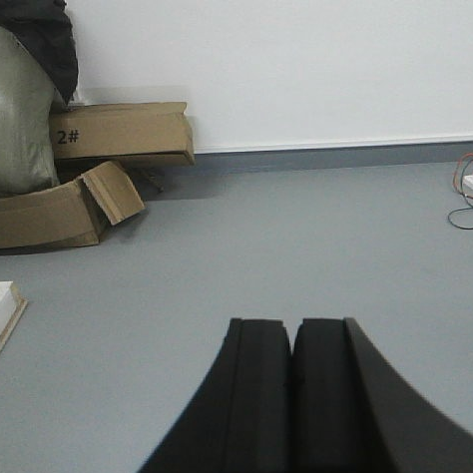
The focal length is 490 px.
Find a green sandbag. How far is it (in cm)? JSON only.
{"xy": [14, 92], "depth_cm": 164.8}
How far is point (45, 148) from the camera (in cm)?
169.6
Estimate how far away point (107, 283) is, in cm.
162.7
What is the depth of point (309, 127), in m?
2.229
